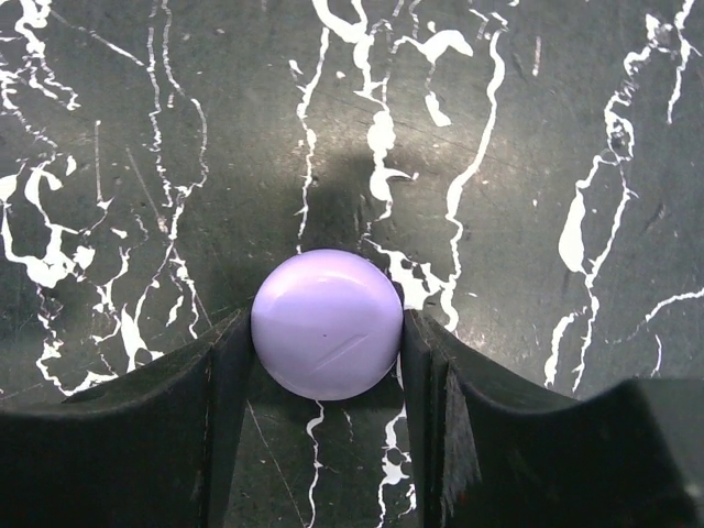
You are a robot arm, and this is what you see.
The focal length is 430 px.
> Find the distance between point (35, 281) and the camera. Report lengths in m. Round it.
0.15
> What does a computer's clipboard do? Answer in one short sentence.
It temporarily holds copied or cut data so that it can be pasted elsewhere.
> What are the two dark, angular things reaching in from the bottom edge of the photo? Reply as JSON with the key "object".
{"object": "gripper fingers"}
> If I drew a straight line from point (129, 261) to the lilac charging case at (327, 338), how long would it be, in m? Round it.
0.07
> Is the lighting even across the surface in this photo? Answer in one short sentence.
No, there are brighter patches of glare on the surface and a darker shadow near the middle.
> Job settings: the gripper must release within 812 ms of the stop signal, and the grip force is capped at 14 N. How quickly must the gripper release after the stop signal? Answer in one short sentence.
It must release within 812 ms of the stop signal.
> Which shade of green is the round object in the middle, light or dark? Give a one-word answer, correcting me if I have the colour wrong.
Purple
